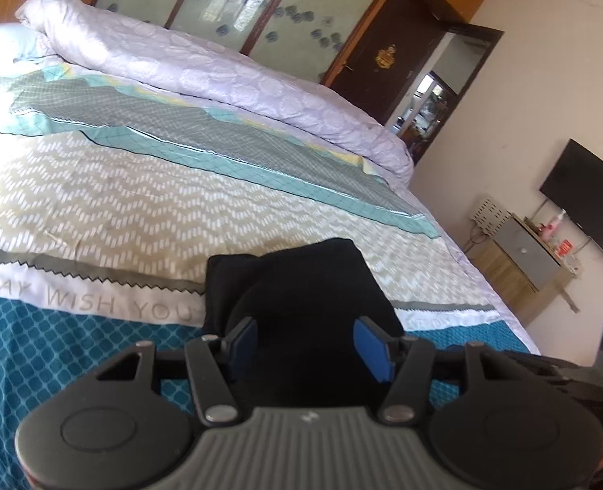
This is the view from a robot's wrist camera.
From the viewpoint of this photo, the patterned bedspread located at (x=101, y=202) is 0.305 meters away.
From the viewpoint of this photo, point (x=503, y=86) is 1.640 meters away.
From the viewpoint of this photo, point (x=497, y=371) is 0.072 meters away.
